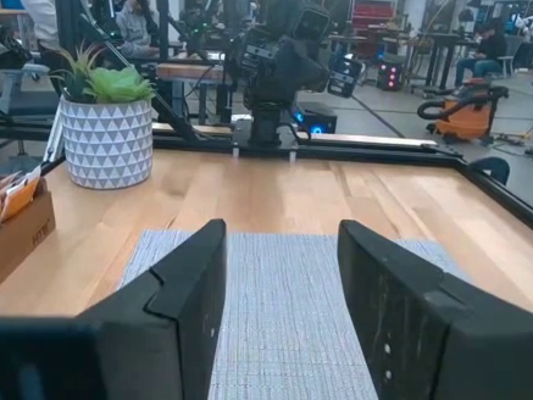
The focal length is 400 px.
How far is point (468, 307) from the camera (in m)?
0.062
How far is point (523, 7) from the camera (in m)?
4.260
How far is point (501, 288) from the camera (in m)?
0.403
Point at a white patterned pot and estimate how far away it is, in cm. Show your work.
Position in the image: (109, 129)
Opposite edges: (65, 143), (151, 143)
Size in the image = 151 - 65 = 86 px
Real size ≈ 12.2 cm
Depth = focal length · real size / size in the image = 400 · 12.2 / 86 = 56.7 cm
